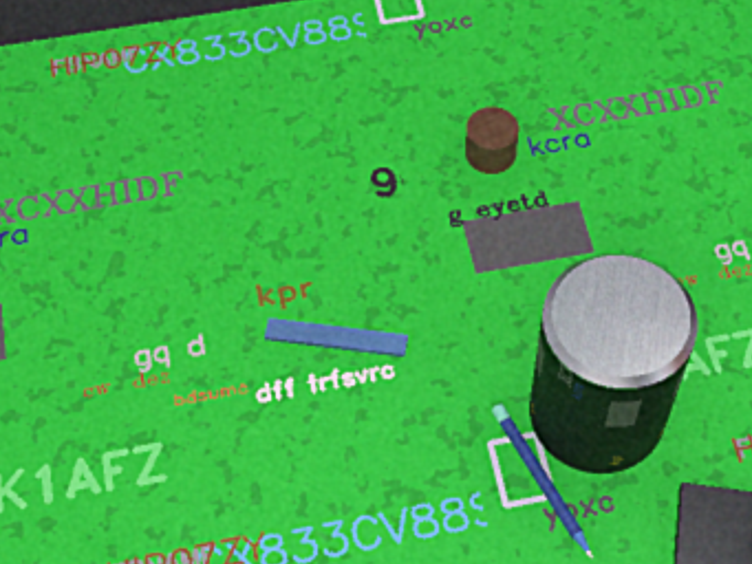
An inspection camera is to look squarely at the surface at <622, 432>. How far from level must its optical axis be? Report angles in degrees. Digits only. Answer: 0
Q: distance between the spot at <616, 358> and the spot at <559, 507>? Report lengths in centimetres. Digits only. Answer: 11
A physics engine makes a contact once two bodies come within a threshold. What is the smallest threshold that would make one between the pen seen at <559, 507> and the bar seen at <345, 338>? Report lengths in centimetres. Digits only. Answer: 6
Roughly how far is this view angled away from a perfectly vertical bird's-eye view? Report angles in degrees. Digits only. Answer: 31
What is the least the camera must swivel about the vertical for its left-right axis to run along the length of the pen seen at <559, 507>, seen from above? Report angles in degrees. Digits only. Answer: 62
